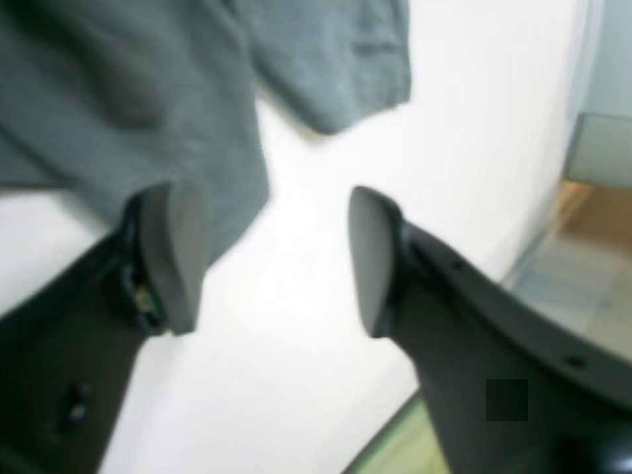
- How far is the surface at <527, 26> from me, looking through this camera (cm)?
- 33.3 cm
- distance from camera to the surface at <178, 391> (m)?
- 0.181 m
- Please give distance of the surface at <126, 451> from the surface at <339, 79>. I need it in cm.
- 21.8 cm
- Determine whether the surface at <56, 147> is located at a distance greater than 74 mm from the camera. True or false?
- True
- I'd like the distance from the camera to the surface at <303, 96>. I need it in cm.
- 17.8 cm
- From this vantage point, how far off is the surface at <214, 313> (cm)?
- 18.2 cm
